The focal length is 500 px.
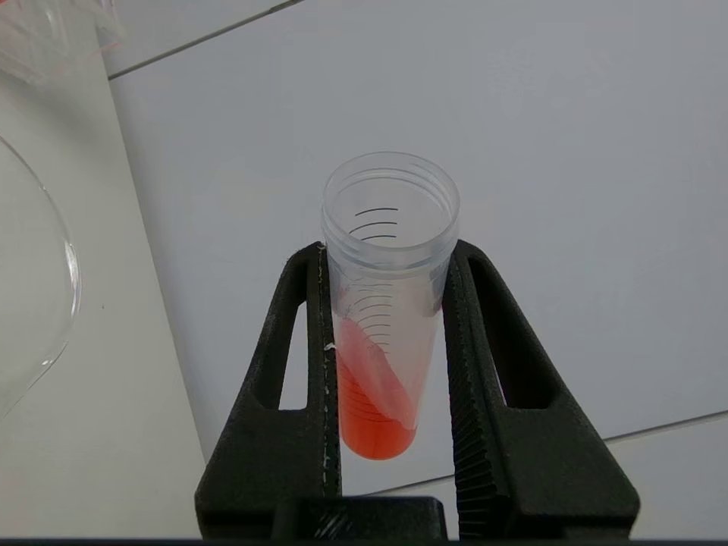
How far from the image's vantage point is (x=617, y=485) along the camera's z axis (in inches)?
2.73

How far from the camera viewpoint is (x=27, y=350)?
136 mm

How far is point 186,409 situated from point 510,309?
34.2 centimetres

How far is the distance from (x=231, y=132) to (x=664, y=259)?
348 millimetres

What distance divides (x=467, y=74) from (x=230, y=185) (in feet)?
0.684

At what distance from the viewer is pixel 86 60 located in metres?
0.397

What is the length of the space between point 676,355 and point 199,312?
1.199 ft

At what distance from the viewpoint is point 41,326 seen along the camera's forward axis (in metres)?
0.143

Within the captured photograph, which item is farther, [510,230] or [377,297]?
[510,230]

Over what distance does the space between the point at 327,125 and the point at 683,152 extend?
0.862ft

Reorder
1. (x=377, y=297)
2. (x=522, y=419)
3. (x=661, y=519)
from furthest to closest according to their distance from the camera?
(x=661, y=519)
(x=377, y=297)
(x=522, y=419)

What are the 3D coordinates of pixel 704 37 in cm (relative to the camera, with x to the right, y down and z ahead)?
(24.2, -16.7, 36.0)

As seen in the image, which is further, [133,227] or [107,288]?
[133,227]

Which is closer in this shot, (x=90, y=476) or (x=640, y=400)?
(x=90, y=476)

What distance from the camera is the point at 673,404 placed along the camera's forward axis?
356mm

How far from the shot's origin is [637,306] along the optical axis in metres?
0.361

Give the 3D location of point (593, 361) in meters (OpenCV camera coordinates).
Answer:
(0.167, 0.065, 0.364)

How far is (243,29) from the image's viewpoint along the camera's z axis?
1.359 feet

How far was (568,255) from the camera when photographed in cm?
36.9

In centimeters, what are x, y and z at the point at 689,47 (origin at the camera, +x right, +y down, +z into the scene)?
(23.2, -16.1, 36.1)

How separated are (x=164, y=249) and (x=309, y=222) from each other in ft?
0.424

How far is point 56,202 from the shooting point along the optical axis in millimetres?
312

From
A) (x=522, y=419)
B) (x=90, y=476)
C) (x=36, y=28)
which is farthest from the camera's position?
(x=36, y=28)
